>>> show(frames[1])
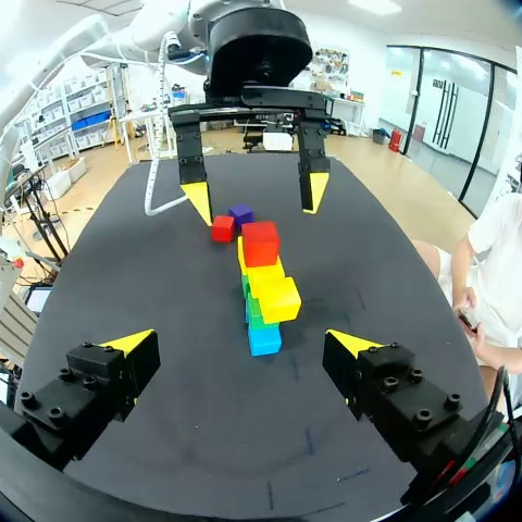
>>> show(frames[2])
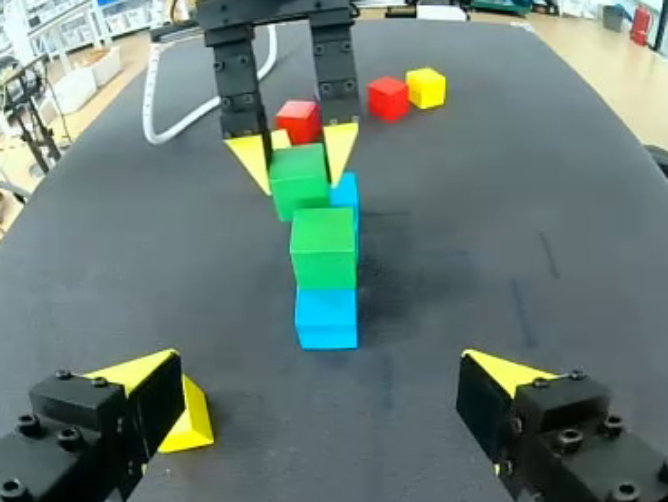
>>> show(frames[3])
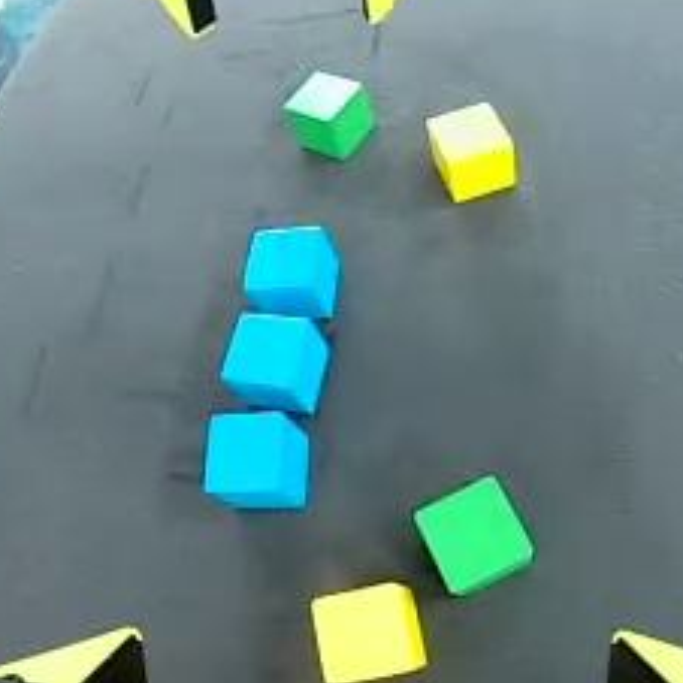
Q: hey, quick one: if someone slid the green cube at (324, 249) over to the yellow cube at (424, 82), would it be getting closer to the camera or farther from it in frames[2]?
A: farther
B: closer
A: A
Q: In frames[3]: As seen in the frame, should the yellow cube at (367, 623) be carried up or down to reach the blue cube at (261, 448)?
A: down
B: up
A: B
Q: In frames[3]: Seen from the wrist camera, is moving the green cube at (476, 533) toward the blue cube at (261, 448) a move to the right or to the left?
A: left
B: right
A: A
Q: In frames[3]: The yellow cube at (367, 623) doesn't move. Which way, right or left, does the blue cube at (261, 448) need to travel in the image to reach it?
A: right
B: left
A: A
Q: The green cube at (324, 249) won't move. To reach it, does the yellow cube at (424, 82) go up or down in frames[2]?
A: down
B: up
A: A
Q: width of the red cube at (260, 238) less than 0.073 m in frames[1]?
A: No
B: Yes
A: B
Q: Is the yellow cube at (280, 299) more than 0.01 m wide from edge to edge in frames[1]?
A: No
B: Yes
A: B
